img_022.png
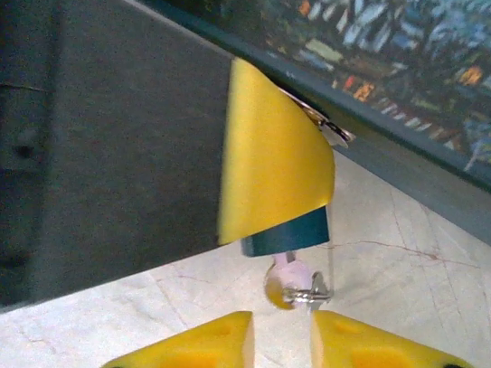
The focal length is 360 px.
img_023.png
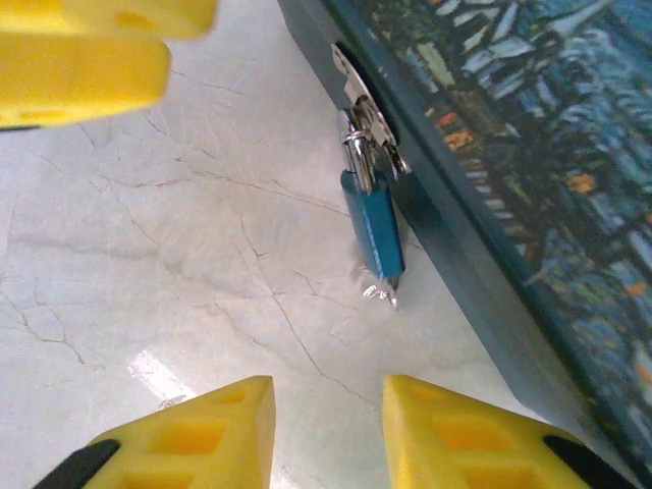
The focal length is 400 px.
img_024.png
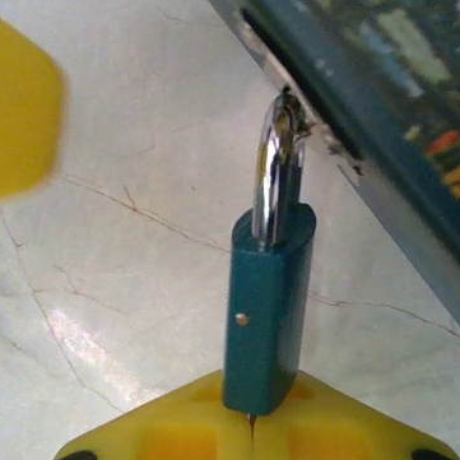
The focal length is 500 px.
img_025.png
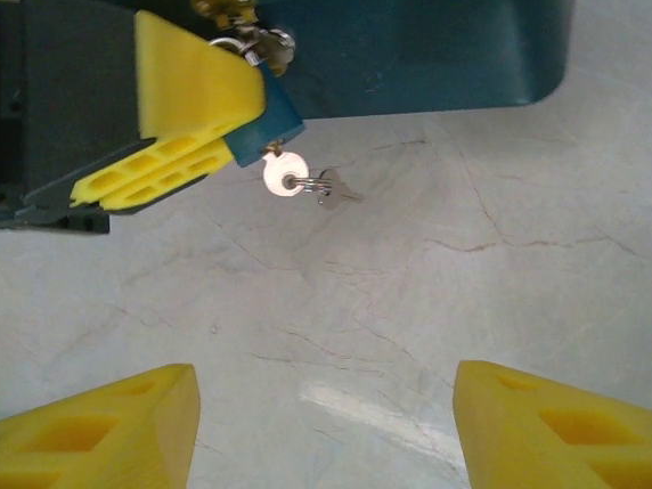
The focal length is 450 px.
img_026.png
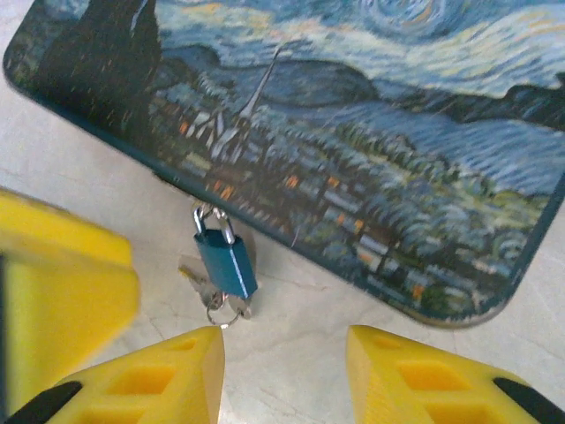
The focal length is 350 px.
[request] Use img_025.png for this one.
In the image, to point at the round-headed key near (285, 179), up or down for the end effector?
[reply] up
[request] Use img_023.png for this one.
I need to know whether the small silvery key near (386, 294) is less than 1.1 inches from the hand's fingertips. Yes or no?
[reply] no
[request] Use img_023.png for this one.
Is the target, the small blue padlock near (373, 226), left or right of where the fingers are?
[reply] right
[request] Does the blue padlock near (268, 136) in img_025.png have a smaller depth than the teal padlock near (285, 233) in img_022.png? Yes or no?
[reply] no
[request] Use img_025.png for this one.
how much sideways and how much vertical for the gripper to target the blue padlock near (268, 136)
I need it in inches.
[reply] 0.7 inches to the left; 1.3 inches up
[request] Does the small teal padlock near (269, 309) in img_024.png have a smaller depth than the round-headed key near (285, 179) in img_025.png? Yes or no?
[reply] yes
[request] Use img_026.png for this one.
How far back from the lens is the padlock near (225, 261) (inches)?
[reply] 5.3 inches
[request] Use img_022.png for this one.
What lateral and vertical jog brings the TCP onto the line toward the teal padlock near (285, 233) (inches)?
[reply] 0.0 inches to the right; 1.0 inches up
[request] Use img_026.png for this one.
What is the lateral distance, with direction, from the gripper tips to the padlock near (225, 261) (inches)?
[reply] 0.9 inches to the left
